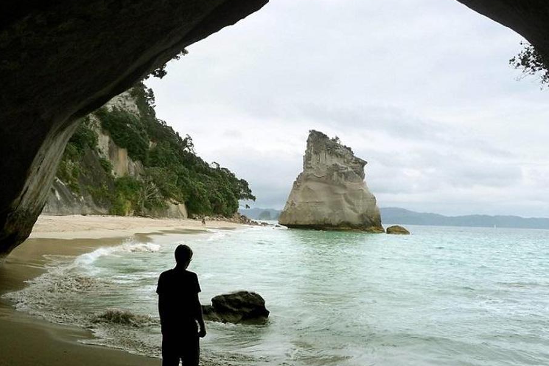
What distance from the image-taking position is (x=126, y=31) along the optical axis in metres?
6.33

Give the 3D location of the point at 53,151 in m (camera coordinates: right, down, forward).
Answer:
(-4.74, -0.67, 10.15)

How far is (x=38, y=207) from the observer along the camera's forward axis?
11620 millimetres

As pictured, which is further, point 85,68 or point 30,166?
point 30,166

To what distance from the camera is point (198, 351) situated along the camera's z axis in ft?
13.5

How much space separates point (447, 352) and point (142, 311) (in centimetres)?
596

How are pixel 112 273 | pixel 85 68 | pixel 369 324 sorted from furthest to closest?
1. pixel 112 273
2. pixel 369 324
3. pixel 85 68

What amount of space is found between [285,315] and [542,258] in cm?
3823

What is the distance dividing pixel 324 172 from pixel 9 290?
70569 millimetres

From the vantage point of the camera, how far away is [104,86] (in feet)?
26.5

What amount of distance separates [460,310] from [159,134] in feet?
183

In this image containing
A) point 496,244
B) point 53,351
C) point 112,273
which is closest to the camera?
point 53,351

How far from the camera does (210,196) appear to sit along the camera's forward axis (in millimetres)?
71099

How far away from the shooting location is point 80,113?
9.26 m

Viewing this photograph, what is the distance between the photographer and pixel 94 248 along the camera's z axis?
21781 mm

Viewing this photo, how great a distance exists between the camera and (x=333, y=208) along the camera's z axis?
77.1 meters

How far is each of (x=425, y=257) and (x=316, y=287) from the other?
869 inches

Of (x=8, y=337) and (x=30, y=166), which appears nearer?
(x=8, y=337)

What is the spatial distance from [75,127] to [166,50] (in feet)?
12.1

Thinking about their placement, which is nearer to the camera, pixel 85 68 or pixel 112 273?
pixel 85 68

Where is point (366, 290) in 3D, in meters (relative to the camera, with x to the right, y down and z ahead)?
(3.10, 3.64, 15.63)

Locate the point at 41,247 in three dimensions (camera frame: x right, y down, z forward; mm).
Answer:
(-9263, 2591, 18700)

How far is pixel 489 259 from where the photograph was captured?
36.4 metres
